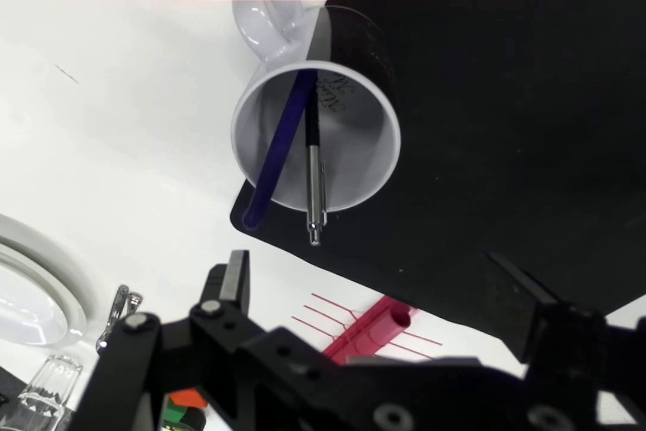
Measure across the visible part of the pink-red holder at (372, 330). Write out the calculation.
Actual span ≈ 3.9 cm
Opposite edges: (359, 317), (383, 346)
Span in the image = √((383 - 359)² + (346 - 317)²) = 38 px
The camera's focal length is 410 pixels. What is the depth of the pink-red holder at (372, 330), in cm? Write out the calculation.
Depth = focal length × actual span / span in the image = 410 × 3.9 / 38 = 42.1 cm
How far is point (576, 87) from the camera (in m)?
0.266
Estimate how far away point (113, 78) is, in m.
0.319
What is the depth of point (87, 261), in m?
0.481
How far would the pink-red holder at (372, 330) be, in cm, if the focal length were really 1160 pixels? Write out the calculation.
Depth = focal length × actual span / span in the image = 1160 × 3.9 / 38 = 119.1 cm
